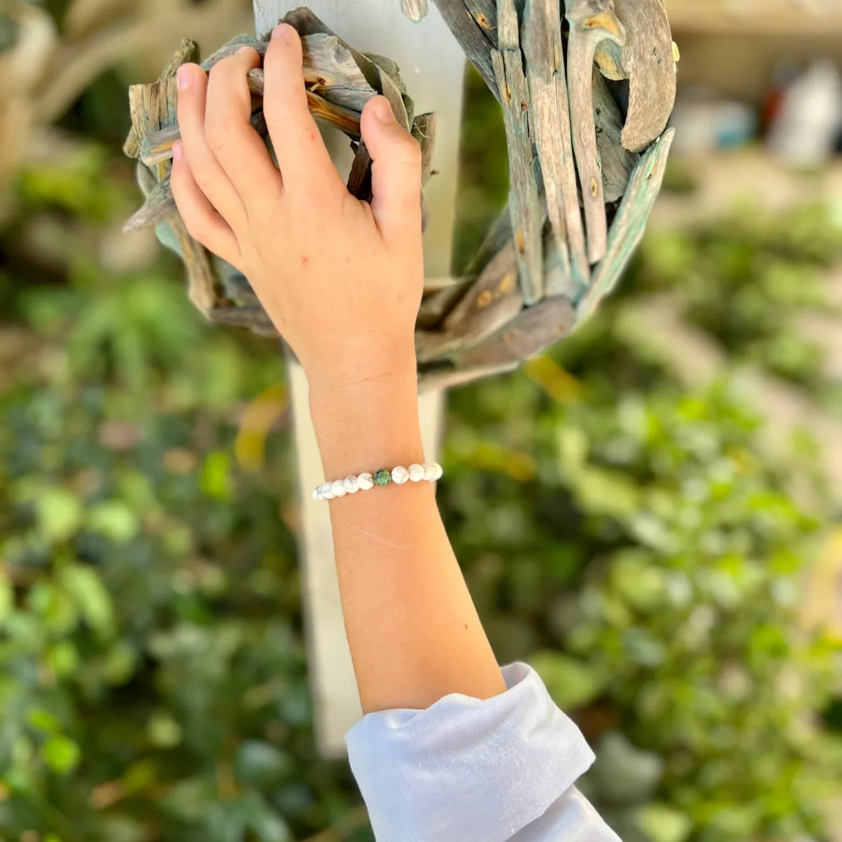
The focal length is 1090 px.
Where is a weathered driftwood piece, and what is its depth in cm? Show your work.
Position in the image: (628, 223)
Edge pixels: (586, 317), (670, 129)
Apparent size = sqrt((670 - 586)^2 + (317 - 129)^2) = 206 px
Physical size: about 10.2 cm
Distance = focal length * physical size / apparent size = 1090 * 10.2 / 206 = 54.0 cm
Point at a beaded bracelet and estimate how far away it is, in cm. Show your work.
Position in the image: (377, 479)
Edge pixels: (313, 492), (443, 469)
Apparent size = sqrt((443 - 313)^2 + (492 - 469)^2) = 132 px
Physical size: about 6.1 cm
Distance = focal length * physical size / apparent size = 1090 * 6.1 / 132 = 50.4 cm
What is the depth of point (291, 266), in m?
0.48
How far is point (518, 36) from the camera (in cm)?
46.7
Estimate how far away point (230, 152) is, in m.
0.46
